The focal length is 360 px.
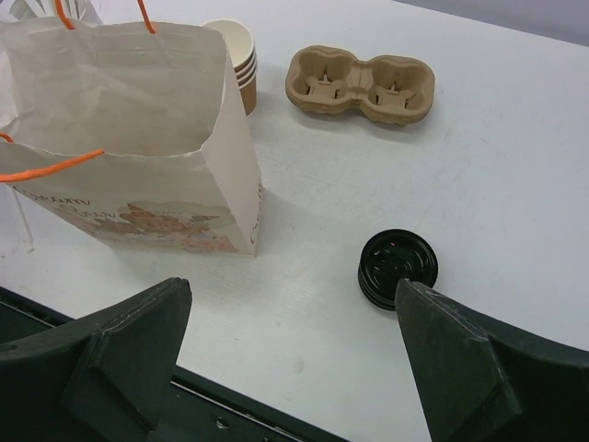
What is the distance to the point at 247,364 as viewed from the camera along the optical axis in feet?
1.478

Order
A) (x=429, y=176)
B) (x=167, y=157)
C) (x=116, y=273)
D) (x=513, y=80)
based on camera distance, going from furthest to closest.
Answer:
(x=513, y=80) > (x=429, y=176) > (x=116, y=273) > (x=167, y=157)

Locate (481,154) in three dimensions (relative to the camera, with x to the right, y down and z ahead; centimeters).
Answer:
(28.9, -10.0, 54.9)

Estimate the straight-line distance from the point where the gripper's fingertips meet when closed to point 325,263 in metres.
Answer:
0.349

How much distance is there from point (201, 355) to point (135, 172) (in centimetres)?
27.9

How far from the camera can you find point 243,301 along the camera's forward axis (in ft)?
1.566

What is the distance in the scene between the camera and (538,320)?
462mm

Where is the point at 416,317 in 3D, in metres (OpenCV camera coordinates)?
(0.040, 0.032, 0.117)

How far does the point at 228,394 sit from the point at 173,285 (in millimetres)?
370

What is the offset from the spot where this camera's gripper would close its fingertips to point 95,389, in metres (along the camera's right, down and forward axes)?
(-0.039, 0.018, -0.073)

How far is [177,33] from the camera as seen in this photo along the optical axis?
0.296 meters

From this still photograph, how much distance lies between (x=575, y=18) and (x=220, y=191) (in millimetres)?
685

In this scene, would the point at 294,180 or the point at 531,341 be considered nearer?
the point at 531,341

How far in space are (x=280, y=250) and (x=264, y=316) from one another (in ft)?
0.299

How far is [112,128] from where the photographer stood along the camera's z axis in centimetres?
42.4

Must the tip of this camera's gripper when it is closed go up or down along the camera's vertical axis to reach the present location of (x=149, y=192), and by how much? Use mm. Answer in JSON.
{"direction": "up", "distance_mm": 41}

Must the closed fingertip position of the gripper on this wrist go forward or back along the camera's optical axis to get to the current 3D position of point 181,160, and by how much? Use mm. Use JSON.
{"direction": "forward", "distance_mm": 105}

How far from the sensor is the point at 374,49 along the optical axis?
0.625m

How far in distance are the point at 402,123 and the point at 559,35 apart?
37.7 cm

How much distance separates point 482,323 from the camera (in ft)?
0.292

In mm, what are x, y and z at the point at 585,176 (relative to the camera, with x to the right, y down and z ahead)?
(438, -65, 534)

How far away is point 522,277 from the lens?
19.01 inches

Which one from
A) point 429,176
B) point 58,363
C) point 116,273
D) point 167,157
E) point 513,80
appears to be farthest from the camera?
point 513,80

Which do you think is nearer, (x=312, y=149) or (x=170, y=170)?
(x=170, y=170)

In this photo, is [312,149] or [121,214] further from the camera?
[312,149]

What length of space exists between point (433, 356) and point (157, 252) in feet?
1.514

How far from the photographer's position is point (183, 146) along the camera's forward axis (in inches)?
18.43
